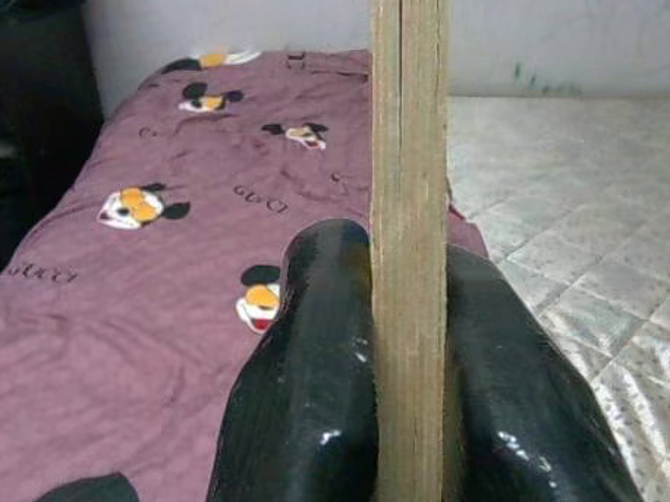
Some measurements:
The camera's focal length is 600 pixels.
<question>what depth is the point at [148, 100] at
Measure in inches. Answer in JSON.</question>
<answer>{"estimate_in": 46}</answer>
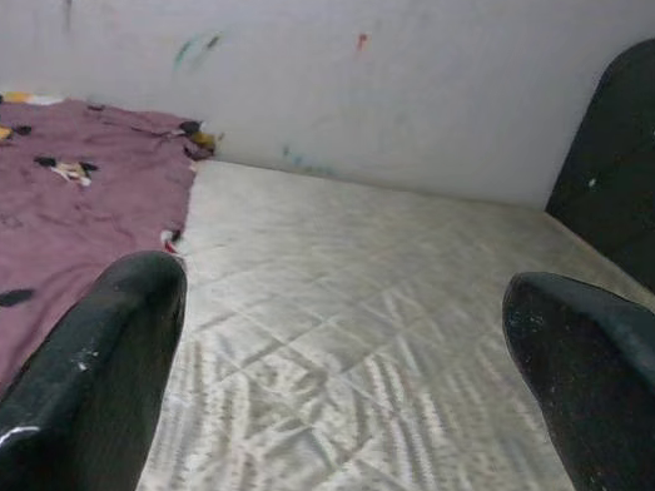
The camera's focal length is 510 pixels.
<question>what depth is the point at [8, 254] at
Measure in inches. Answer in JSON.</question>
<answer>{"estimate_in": 30}</answer>
